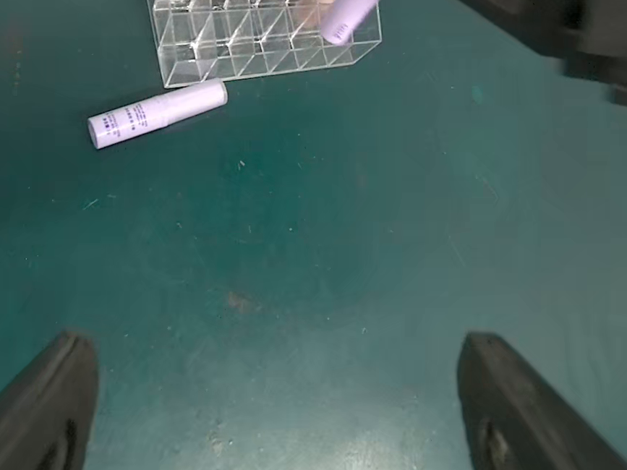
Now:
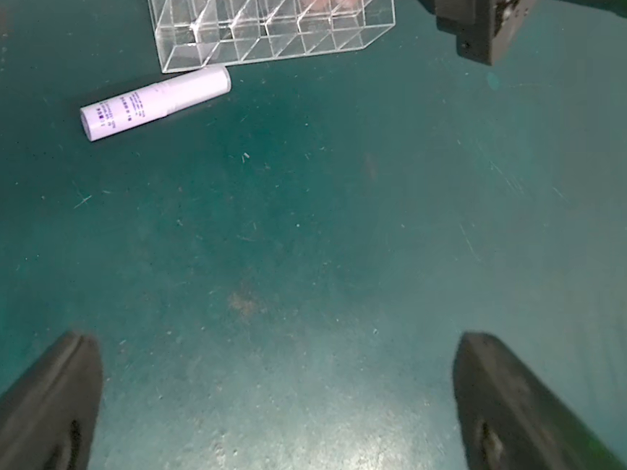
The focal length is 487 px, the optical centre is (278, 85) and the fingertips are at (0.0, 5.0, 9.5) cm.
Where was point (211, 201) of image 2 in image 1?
[209, 205]
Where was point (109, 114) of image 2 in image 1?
[114, 124]
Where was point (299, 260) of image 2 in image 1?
[291, 262]
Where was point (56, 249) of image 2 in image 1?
[63, 248]
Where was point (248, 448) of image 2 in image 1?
[243, 438]
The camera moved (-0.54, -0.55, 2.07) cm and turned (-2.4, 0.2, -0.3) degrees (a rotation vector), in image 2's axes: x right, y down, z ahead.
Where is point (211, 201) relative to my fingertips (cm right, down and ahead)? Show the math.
Same point in image 1: (209, 205)
Lens distortion: small
Corrected for the turn = (209, 205) rotated by (2.4, -0.2, 0.3) degrees = (207, 183)
Disparity in y = 183 - 201 = -18 px
Pixels from centre = 183 - 85 = 98 px
Depth = (focal length × move down - pixels from centre × move ahead) / disparity = (487 × (-0.55) - 98 × 2.07) / (-18) = (-267.85 - 202.86) / (-18) = -470.71 / (-18) = 26.2 cm
Right of the camera ≈ -3.6 cm
Down from the camera ≈ 5.8 cm
From the fingertips = (right, down, depth) - fingertips = (-3.6, 5.8, 26.2) - (0.0, 5.0, 9.5) = (-3.6, 0.8, 16.7) cm
Between the fingers? no
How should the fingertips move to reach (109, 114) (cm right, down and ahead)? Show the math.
Same point in image 1: (114, 124)
Lens distortion: small, but non-square pixels can throw off triangulation
Depth ≈ 24.4 cm
Right of the camera = (x - centre x) × depth / focal length = (109 - 278) × 24.4 / 487 = -8.5 cm
Down from the camera = (y - centre y) × depth / focal length = (114 - 85) × 24.4 / 487 = 1.5 cm
From the fingertips = (right, down, depth) - fingertips = (-8.5, 1.5, 24.4) - (0.0, 5.0, 9.5) = (-8.5, -3.5, 14.9) cm
Between the fingers? no
